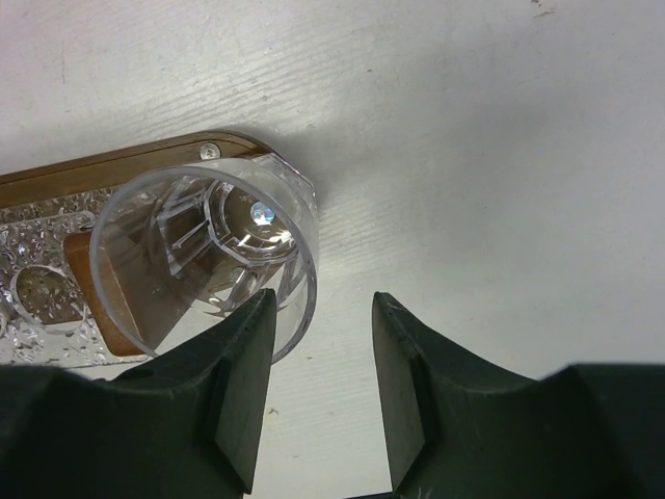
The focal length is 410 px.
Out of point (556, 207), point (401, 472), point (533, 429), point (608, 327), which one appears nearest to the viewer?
point (533, 429)

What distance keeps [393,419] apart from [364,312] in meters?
0.18

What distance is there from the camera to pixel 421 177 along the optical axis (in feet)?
0.79

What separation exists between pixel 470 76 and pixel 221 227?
15.5 cm

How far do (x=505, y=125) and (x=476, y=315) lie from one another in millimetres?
121

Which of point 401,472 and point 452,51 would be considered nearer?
point 401,472

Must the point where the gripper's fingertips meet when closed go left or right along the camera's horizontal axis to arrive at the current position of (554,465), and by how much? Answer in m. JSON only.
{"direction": "right", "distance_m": 0.023}

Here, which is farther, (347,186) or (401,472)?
(347,186)

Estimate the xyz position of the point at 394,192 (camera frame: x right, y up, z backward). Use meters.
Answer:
(0.038, 0.033, -0.245)

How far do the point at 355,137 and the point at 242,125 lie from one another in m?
0.07

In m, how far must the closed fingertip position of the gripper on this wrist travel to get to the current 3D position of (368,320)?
0.14

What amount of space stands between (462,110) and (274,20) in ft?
0.37

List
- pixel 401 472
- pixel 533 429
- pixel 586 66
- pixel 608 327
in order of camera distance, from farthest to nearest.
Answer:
pixel 608 327
pixel 586 66
pixel 401 472
pixel 533 429

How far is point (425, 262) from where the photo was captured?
259mm

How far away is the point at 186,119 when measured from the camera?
0.24 metres

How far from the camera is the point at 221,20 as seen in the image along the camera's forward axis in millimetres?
219

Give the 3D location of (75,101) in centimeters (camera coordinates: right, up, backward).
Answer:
(-15.3, 8.8, -24.3)

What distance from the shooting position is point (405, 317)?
0.11 meters

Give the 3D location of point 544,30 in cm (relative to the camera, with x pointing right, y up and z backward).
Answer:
(10.9, 11.1, -20.6)

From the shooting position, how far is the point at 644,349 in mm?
268

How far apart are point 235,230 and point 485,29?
16.7 centimetres

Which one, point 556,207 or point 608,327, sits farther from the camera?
point 608,327

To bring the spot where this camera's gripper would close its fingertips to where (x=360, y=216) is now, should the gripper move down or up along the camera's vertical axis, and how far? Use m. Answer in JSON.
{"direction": "up", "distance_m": 0.038}

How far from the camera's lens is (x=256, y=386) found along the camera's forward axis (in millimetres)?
110

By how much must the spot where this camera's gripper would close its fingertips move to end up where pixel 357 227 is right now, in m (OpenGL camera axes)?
(0.020, 0.032, -0.106)

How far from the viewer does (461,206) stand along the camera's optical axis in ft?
0.80

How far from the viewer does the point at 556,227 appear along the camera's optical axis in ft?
0.80
